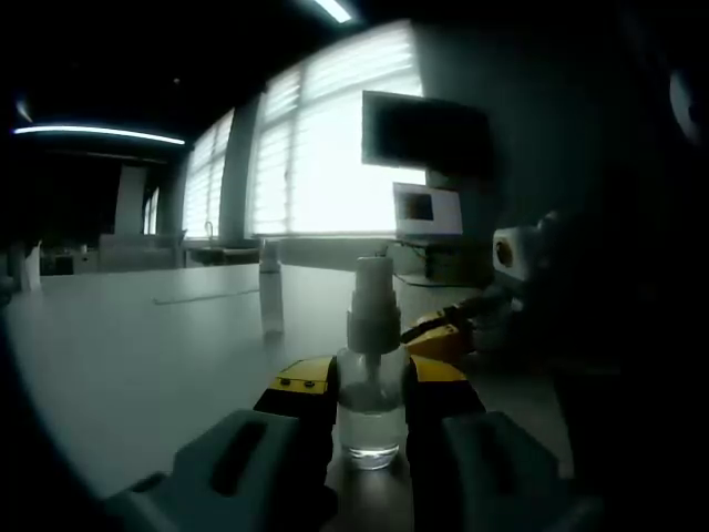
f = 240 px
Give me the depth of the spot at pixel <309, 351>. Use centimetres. 23.0 cm.
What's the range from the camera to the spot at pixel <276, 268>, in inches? 10.9 in.
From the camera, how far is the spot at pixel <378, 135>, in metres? 0.804 m.
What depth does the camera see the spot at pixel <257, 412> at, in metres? 0.061 m.
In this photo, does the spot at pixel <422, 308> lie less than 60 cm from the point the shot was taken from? Yep.
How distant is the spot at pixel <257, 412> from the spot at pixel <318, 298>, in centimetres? 40.4 cm.
